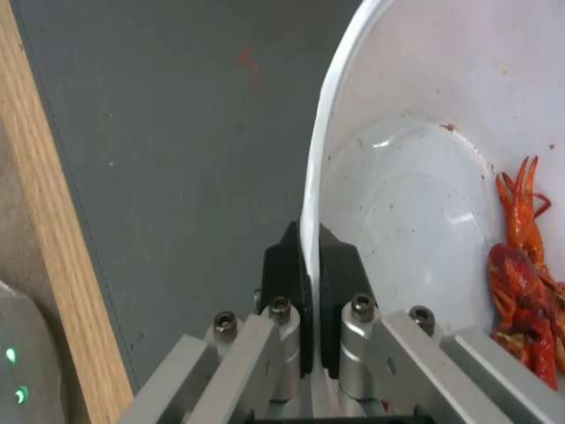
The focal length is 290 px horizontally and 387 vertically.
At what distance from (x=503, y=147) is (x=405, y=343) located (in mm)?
170

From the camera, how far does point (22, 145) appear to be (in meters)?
0.162

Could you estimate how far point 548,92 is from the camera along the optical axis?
0.168m

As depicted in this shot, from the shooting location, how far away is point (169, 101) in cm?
18.3

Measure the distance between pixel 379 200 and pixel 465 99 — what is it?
0.239 feet

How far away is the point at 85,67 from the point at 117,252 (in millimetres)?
90

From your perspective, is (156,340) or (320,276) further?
(156,340)

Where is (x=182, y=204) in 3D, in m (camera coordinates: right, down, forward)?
(-0.063, -0.004, 0.176)

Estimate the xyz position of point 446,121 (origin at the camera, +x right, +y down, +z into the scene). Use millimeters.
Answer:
(108, -46, 188)

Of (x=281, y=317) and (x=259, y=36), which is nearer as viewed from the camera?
(x=281, y=317)

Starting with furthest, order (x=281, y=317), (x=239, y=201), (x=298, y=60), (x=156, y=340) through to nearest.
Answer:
1. (x=298, y=60)
2. (x=239, y=201)
3. (x=156, y=340)
4. (x=281, y=317)

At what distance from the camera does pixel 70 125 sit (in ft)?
0.552

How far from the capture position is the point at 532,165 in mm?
182

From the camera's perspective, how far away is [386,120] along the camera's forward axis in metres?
0.179

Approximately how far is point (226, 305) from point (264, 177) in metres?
0.066

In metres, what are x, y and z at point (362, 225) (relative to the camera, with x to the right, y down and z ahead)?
(0.049, 0.006, 0.178)

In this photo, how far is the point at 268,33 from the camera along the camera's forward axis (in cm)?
20.7

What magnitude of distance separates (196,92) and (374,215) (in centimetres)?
13.0

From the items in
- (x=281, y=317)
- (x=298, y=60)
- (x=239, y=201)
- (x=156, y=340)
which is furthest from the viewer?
(x=298, y=60)

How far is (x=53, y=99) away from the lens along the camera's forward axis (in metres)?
0.169

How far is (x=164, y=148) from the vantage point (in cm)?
17.8

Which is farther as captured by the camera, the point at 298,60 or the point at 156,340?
the point at 298,60

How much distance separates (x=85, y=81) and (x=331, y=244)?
0.555ft
